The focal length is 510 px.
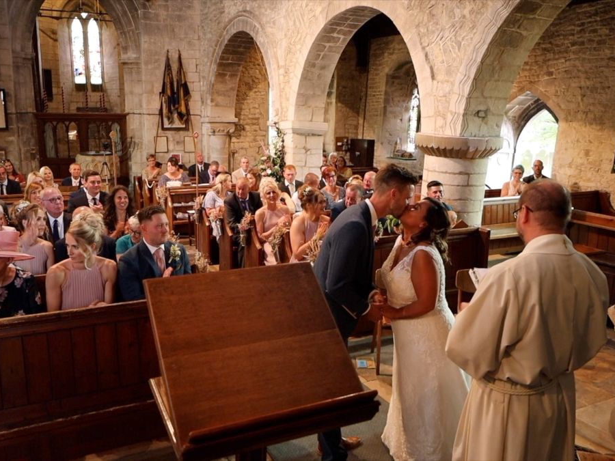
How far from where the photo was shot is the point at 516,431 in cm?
233

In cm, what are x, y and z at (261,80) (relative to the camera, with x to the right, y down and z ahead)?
(-146, -472, 1616)

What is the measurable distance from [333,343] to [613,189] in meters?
10.3

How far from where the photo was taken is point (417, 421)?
10.4 ft

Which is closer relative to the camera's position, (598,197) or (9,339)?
(9,339)

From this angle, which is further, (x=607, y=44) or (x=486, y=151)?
(x=607, y=44)

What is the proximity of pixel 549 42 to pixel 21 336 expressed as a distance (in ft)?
39.4

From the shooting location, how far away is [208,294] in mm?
1934

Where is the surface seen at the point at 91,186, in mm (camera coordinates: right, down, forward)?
(-2752, -567, 6500)

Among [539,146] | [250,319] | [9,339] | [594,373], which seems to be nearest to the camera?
[250,319]

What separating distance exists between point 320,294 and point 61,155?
1970 cm

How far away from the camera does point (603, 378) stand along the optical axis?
16.1 ft

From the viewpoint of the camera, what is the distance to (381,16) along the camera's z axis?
1481 cm

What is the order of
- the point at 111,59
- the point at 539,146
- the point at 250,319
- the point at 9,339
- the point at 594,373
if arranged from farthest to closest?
the point at 111,59
the point at 539,146
the point at 594,373
the point at 9,339
the point at 250,319

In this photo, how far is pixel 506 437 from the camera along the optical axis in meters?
2.36

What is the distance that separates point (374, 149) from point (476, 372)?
1492 centimetres

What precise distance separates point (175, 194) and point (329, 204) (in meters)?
3.53

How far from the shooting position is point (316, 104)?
10.3 meters

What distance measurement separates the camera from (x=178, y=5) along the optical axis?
1437 centimetres

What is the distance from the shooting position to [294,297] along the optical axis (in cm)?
209

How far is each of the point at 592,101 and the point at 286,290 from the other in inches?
428

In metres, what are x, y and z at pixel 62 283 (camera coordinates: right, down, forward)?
(-1.72, 0.37, 3.57)

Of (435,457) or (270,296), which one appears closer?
(270,296)
